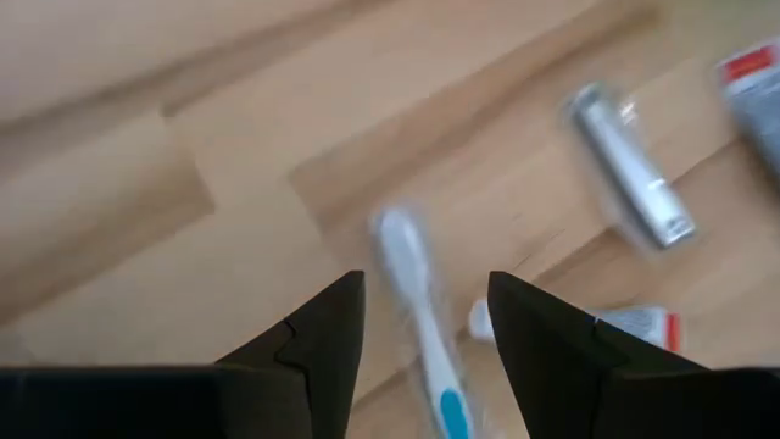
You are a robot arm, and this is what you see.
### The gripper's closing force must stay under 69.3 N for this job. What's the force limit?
69.3 N

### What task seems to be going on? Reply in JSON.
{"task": "picking up small items from a wooden surface"}

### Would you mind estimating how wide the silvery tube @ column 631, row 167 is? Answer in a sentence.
The width of the silvery tube @ column 631, row 167 is 21mm.

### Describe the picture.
A blurry view past two black gripper jaws shows a wrapped white and blue toothbrush, a small white tube with a red end, a silvery item and a partly visible red and grey packet on a wooden surface.

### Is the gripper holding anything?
No, its jaws are open and don't appear to be holding anything.

